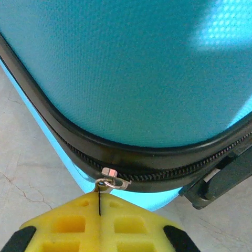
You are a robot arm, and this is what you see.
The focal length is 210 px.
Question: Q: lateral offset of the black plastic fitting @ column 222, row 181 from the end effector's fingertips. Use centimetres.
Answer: Right by 6.5 cm.

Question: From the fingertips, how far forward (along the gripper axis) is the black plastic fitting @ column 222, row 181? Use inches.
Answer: About 0.7 in.

